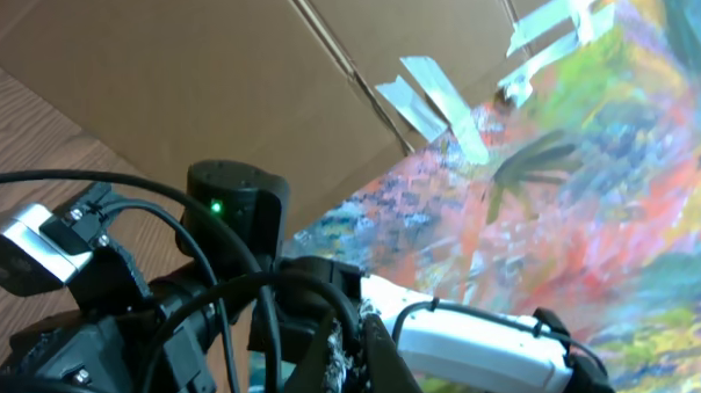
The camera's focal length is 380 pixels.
How far apart are the point at (149,317) and the point at (373,373) in real space, point to point? Answer: Approximately 17.5 cm.
what is distance of the point at (286,330) to the camera Answer: 25.7 cm or so.
Farther one, the point at (373,373) or the point at (556,213)? Answer: The point at (556,213) is further away.
distance camera the point at (700,97) Answer: Looks like 90.1 cm.
distance from camera to the point at (149,317)? Answer: Roughly 19.7 cm from the viewpoint.
Determine the distance from the point at (594,368) to the point at (676,135). Answer: roughly 97.7 cm
Can you tell how far the point at (676,135) is from the camera? Answer: Looks like 95.1 cm.
What depth does the camera see the point at (594,368) at? Answer: About 29.0 cm from the camera.
